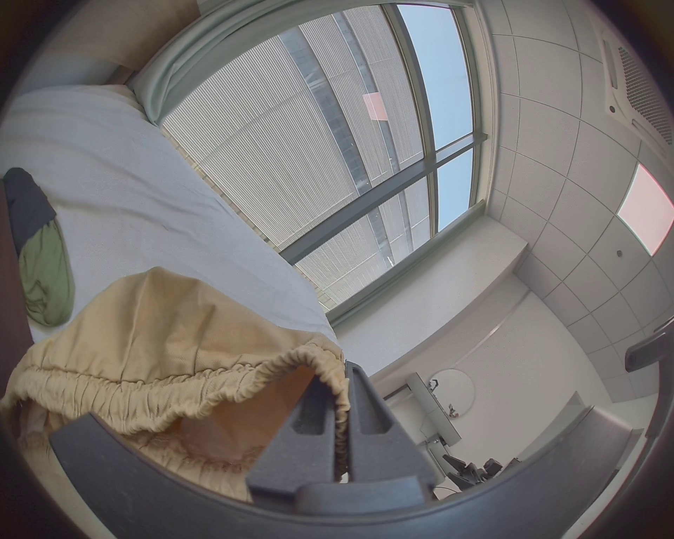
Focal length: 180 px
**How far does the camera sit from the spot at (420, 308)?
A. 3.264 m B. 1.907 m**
B.

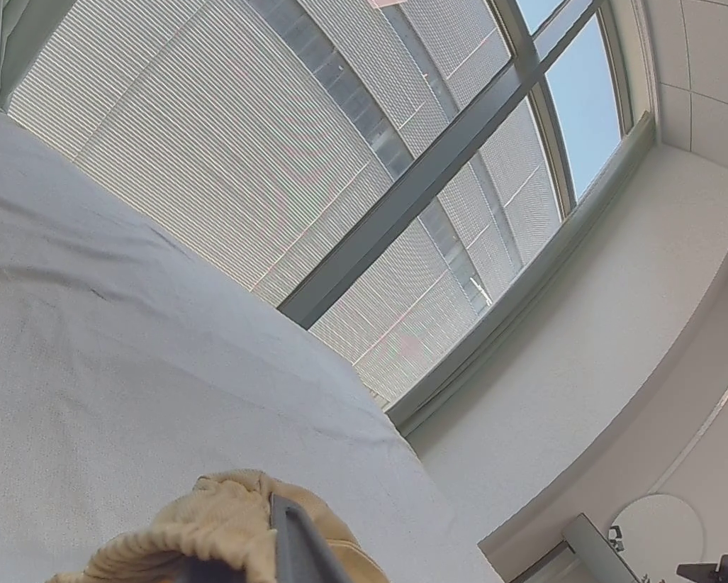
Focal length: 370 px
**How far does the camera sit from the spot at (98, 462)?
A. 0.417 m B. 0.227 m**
B.

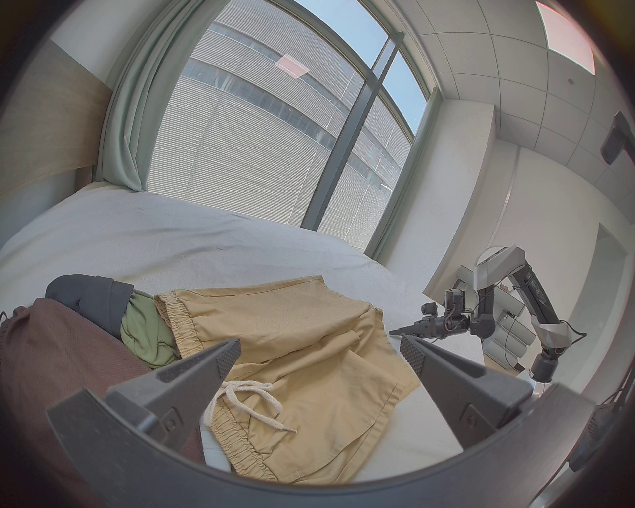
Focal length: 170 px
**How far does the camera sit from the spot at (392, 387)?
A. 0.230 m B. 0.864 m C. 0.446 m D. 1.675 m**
A.

